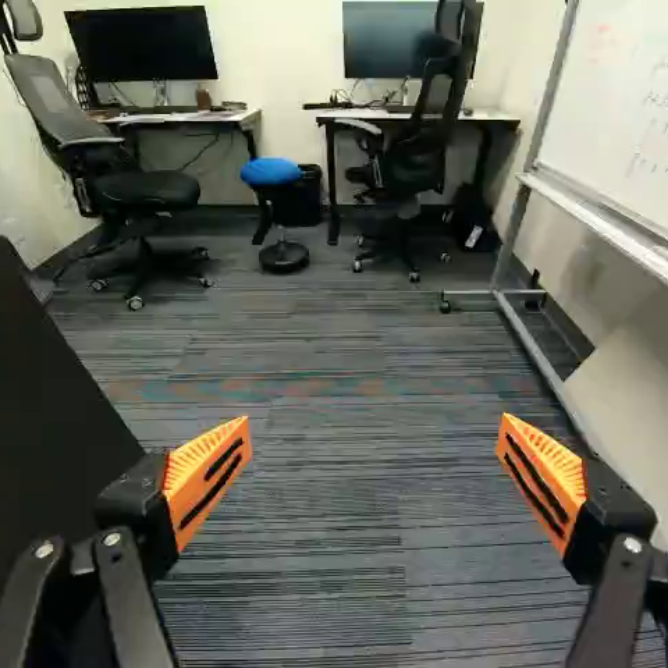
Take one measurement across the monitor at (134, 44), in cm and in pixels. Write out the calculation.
Physical span ≈ 82.5 cm
Edge pixels: (75, 47), (210, 42)
Span in pixels = √((210 - 75)² + (47 - 42)²) = 135 px
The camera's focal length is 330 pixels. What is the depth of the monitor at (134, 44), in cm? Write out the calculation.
Depth = focal length · physical span / span in pixels = 330 · 82.5 / 135 = 201.7 cm
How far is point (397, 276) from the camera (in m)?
2.103
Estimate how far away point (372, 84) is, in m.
2.279
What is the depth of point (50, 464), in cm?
53.5
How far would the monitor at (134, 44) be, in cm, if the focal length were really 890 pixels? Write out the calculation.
Depth = focal length · physical span / span in pixels = 890 · 82.5 / 135 = 543.9 cm
